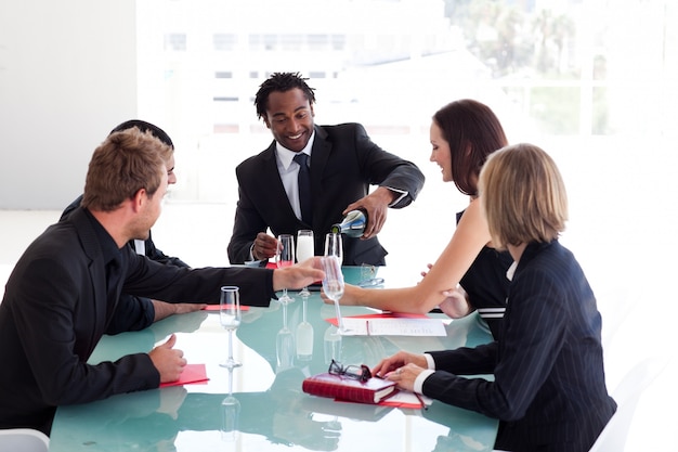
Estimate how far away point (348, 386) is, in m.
2.26
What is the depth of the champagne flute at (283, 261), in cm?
332.8
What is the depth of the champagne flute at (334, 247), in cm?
318.0
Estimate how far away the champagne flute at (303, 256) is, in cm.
349.6
